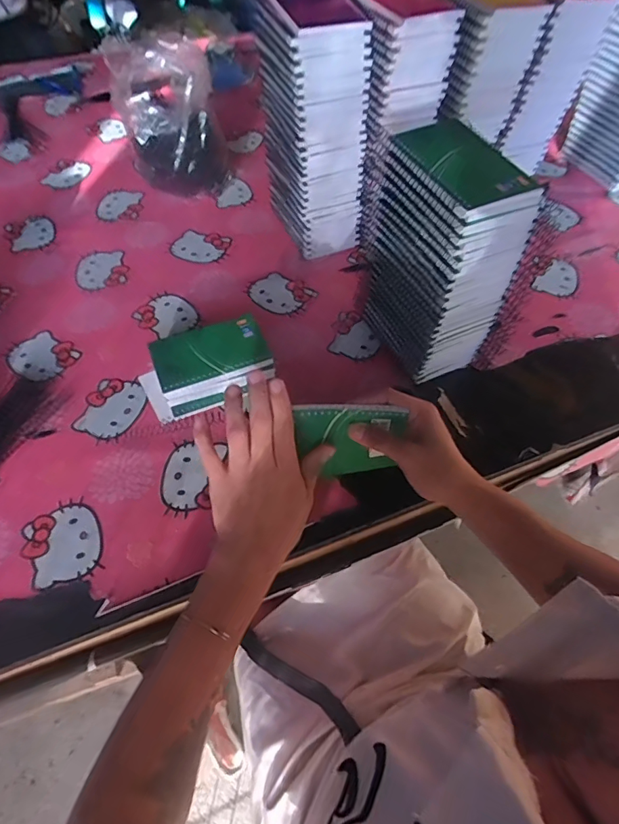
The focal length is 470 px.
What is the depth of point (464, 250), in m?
0.483
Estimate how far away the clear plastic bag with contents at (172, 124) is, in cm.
71.0
